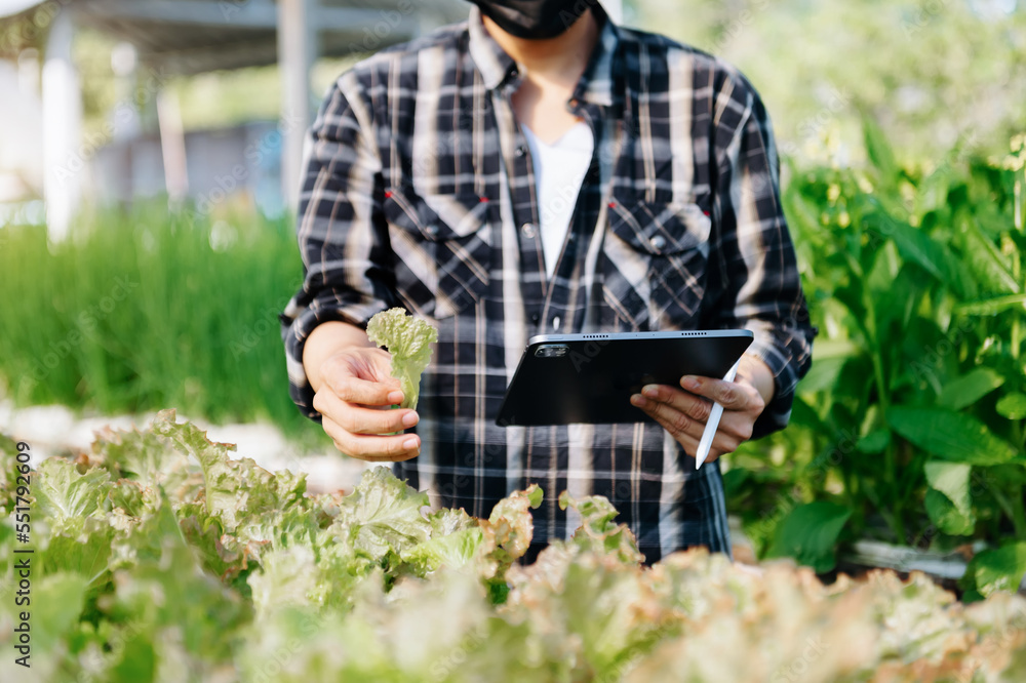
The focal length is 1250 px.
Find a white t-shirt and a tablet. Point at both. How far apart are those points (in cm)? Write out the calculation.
White t-shirt: at (558, 185), depth ≈ 146.1 cm
Tablet: at (608, 372), depth ≈ 121.1 cm
Gap in the image plane ≈ 21.7 cm
Depth gap = 146.1 − 121.1 = 25.0 cm
Distance = √(gap in the image plane² + depth gap²) = √(21.7² + 25.0²) = 33.1 cm
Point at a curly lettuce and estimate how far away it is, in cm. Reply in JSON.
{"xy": [404, 348], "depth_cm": 102.5}
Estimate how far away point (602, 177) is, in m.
1.450
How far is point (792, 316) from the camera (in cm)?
143.8
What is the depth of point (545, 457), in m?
1.454
